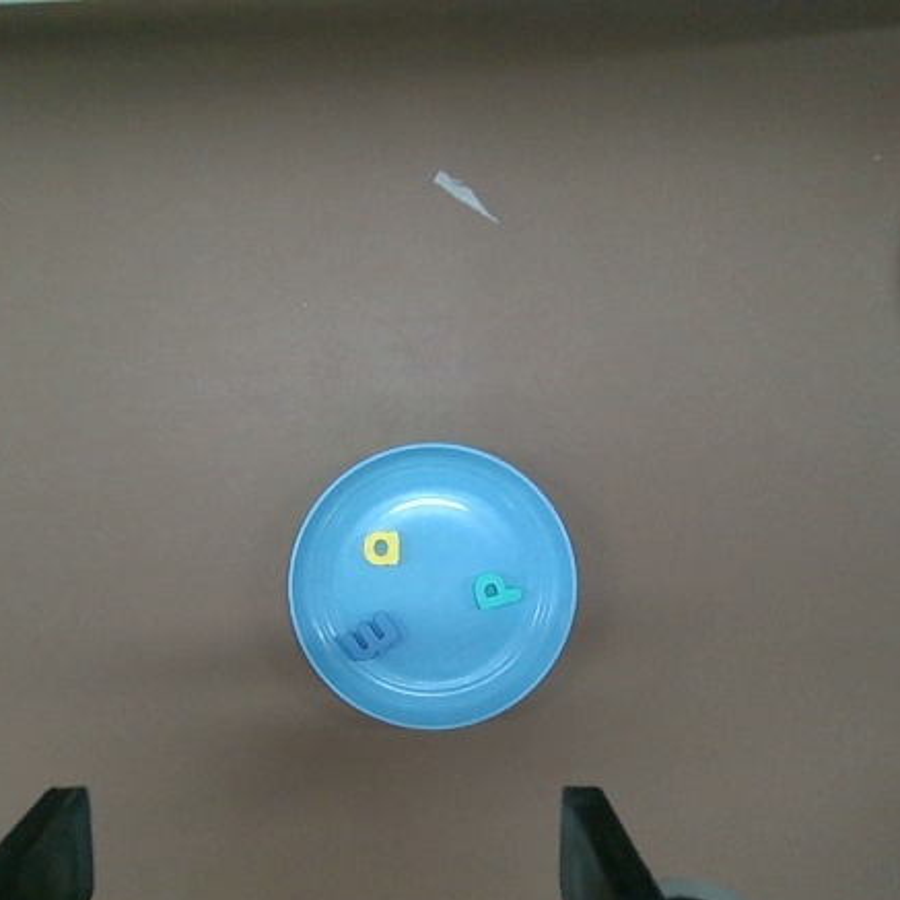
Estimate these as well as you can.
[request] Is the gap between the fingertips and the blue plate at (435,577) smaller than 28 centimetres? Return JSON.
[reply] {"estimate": false}
